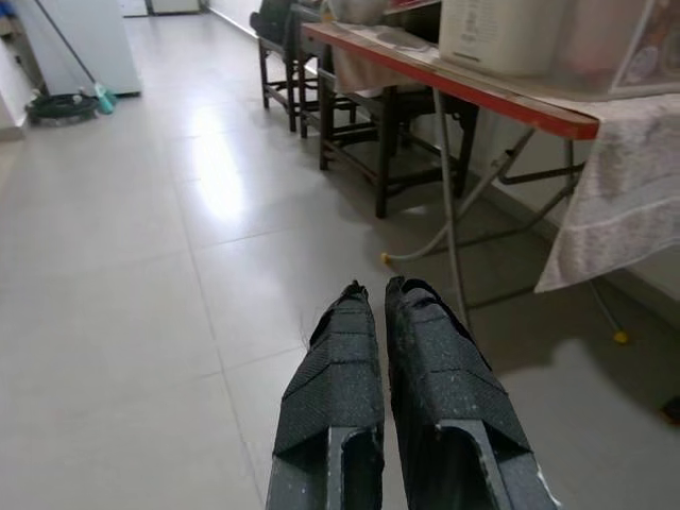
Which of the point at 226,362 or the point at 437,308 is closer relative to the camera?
the point at 437,308

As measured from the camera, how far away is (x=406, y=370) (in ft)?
0.226

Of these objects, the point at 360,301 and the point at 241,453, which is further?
the point at 241,453

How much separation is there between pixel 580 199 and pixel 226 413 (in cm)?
82.1

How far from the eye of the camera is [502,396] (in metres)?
0.067

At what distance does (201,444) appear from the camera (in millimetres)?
916

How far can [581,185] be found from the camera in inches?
19.88

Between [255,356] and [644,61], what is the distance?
3.128 ft

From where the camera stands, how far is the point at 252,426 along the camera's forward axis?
37.47 inches

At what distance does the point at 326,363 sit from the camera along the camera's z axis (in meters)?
0.067

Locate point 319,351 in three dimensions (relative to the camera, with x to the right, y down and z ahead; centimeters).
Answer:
(-0.4, 1.7, 7.6)

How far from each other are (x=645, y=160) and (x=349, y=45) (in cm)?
57.7

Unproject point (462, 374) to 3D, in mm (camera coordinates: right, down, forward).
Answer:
(18, 18, 66)

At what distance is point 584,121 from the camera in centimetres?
45.6

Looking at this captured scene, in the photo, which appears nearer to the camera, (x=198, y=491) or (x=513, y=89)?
(x=513, y=89)

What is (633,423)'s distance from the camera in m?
0.960

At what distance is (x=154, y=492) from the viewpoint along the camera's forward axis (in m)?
0.835

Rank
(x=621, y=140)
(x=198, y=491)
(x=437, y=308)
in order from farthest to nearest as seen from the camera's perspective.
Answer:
(x=198, y=491)
(x=621, y=140)
(x=437, y=308)

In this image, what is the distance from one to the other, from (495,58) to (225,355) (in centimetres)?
88.7

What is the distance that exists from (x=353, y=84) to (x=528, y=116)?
0.770m

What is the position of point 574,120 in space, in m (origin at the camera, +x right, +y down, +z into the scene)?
(0.241, -0.138, 0.460)

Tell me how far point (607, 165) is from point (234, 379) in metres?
0.884

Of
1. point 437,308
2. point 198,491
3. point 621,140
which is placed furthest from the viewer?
point 198,491
